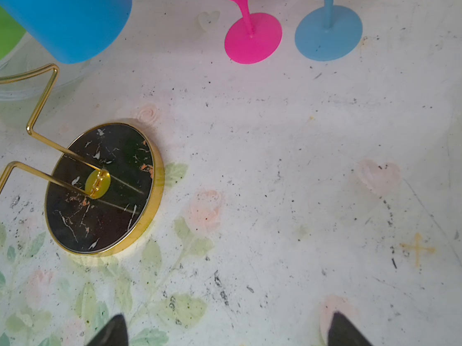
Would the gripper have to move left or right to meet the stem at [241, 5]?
right
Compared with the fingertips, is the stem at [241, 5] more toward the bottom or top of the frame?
top
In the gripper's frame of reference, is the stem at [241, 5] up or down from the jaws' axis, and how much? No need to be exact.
up: 0.10 m
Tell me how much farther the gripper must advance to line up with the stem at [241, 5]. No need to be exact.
about 0.29 m
